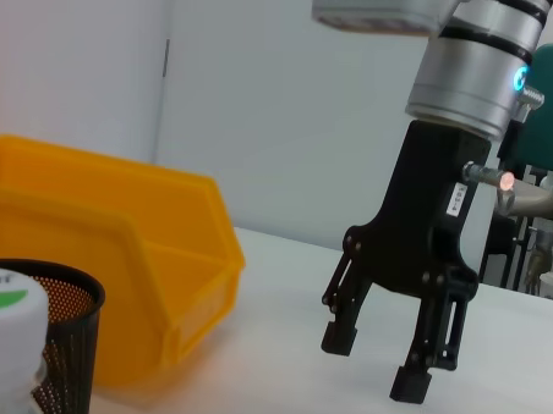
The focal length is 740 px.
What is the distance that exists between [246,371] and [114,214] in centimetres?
16.5

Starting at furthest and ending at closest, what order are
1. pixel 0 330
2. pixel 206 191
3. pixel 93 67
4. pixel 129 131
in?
pixel 129 131
pixel 93 67
pixel 206 191
pixel 0 330

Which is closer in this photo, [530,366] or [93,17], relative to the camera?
[530,366]

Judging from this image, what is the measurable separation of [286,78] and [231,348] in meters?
0.38

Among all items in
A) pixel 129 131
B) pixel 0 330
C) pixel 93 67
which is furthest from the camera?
pixel 129 131

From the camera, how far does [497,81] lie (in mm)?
413

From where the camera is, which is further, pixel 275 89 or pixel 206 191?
pixel 275 89

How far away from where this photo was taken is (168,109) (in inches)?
35.18

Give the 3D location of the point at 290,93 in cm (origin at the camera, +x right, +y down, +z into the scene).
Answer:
(1.6, -13.1, 85.2)

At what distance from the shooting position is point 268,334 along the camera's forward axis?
0.60 m

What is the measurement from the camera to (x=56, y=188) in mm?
589

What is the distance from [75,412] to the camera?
0.36 metres

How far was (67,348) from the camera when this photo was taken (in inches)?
13.25

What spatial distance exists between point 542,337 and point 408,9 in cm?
43.4

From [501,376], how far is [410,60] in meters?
0.37

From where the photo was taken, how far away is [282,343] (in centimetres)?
58.8

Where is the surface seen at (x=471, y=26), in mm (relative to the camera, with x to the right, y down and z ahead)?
(107, -99, 408)

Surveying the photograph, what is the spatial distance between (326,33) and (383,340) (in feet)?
1.20

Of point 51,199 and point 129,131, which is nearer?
point 51,199

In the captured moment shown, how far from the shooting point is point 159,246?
0.58 m

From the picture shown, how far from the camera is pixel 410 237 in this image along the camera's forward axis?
439 mm

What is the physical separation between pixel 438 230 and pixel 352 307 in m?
0.08

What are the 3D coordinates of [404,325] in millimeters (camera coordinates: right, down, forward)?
(113, 105, 663)
